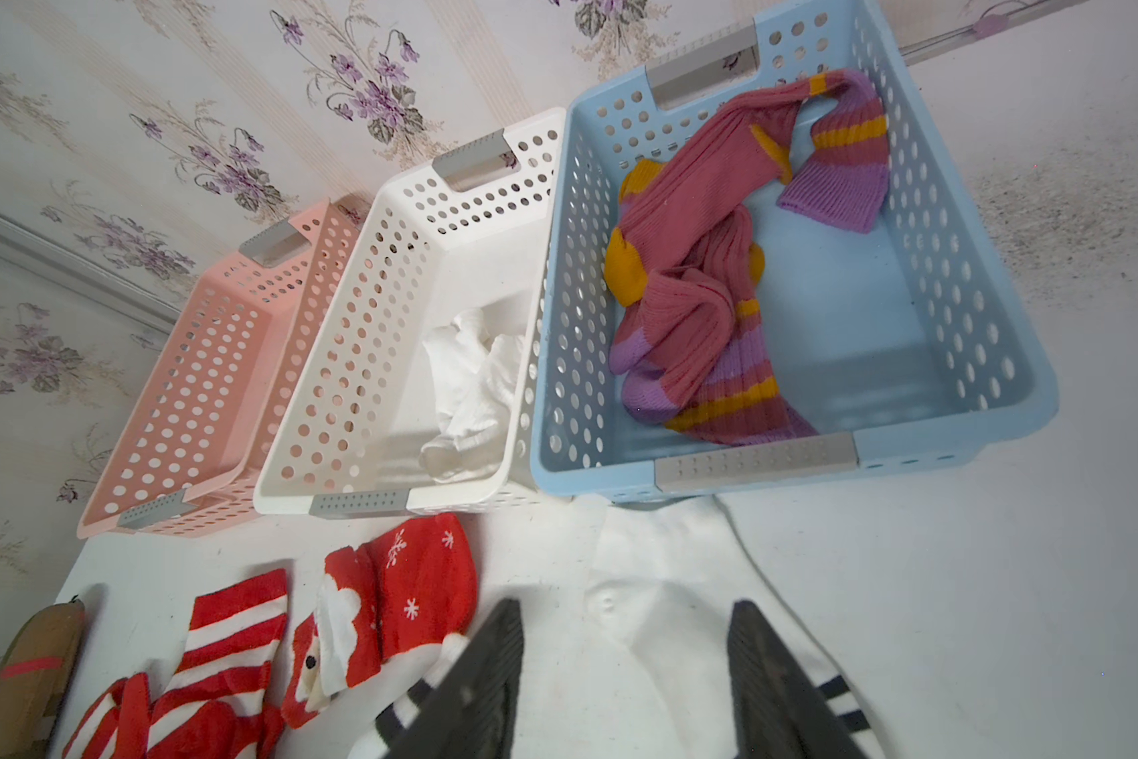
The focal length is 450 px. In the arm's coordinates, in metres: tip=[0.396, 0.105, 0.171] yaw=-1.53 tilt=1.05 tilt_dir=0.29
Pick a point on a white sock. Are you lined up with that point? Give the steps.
White sock: at (470, 388)
Going straight down, the gripper lands at: (749, 644)
Gap right in the image ≈ -0.183 m
Gap up in the image ≈ 0.159 m
Image right, in the arm's axes = (cos(yaw), sin(yaw)) = (cos(-1.53), sin(-1.53)) = (0.041, -0.999)
Image up, in the arm's axes = (-sin(yaw), cos(yaw)) = (0.999, 0.041)
Move = gap right × image right + gap up × image up = -0.183 × (0.041, -0.999) + 0.159 × (0.999, 0.041) = (0.151, 0.189) m
New position = tip + move = (0.396, 0.105) + (0.151, 0.189) = (0.547, 0.294) m
Length of the move = √(0.151² + 0.189²) = 0.242 m
Lined up (within 0.02 m)? 0.242 ≥ 0.02, so no
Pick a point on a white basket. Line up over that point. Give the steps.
White basket: at (359, 359)
Going straight down, the gripper lands at: (749, 644)
Gap right in the image ≈ -0.288 m
Gap up in the image ≈ 0.195 m
Image right, in the arm's axes = (cos(yaw), sin(yaw)) = (cos(-1.53), sin(-1.53)) = (0.041, -0.999)
Image up, in the arm's axes = (-sin(yaw), cos(yaw)) = (0.999, 0.041)
Move = gap right × image right + gap up × image up = -0.288 × (0.041, -0.999) + 0.195 × (0.999, 0.041) = (0.183, 0.296) m
New position = tip + move = (0.396, 0.105) + (0.183, 0.296) = (0.579, 0.401) m
Length of the move = √(0.183² + 0.296²) = 0.348 m
Lined up before moving (within 0.02 m)? 0.348 ≥ 0.02, so no
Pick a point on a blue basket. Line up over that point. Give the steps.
Blue basket: at (1013, 359)
Going straight down, the gripper lands at: (749, 644)
Gap right in the image ≈ 0.119 m
Gap up in the image ≈ 0.083 m
Image right, in the arm's axes = (cos(yaw), sin(yaw)) = (cos(-1.53), sin(-1.53)) = (0.041, -0.999)
Image up, in the arm's axes = (-sin(yaw), cos(yaw)) = (0.999, 0.041)
Move = gap right × image right + gap up × image up = 0.119 × (0.041, -0.999) + 0.083 × (0.999, 0.041) = (0.088, -0.115) m
New position = tip + move = (0.396, 0.105) + (0.088, -0.115) = (0.484, -0.010) m
Length of the move = √(0.088² + (-0.115)²) = 0.145 m
Lined up before moving (within 0.02 m)? 0.145 ≥ 0.02, so no
